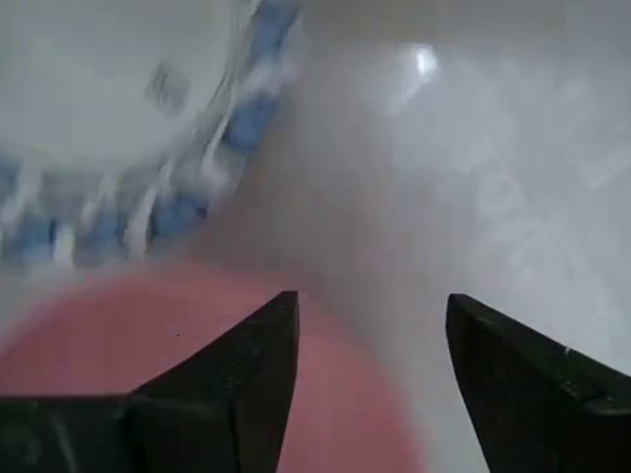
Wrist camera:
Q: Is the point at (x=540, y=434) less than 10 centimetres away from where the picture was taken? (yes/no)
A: yes
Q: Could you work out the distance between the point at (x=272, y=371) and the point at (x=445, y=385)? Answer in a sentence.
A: Measured point to point, the point at (x=272, y=371) and the point at (x=445, y=385) are 15.2 centimetres apart.
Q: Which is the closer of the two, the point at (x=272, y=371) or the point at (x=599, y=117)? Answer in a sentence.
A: Checking the point at (x=272, y=371) against the point at (x=599, y=117), the one with less depth is the point at (x=272, y=371).
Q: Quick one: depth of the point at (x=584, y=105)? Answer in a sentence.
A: Looking through the camera, the point at (x=584, y=105) is about 17.7 centimetres away.
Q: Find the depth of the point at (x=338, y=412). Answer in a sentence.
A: Measured from the camera, the point at (x=338, y=412) is 21.1 centimetres away.
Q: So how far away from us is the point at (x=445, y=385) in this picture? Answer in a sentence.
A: The camera is separated from the point at (x=445, y=385) by 20.4 centimetres.
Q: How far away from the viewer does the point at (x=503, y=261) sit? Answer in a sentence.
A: From the viewpoint of this photo, the point at (x=503, y=261) is 19.2 centimetres away.
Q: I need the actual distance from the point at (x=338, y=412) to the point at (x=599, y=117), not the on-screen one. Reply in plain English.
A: Straight-line distance, the point at (x=338, y=412) to the point at (x=599, y=117): 17.8 centimetres.
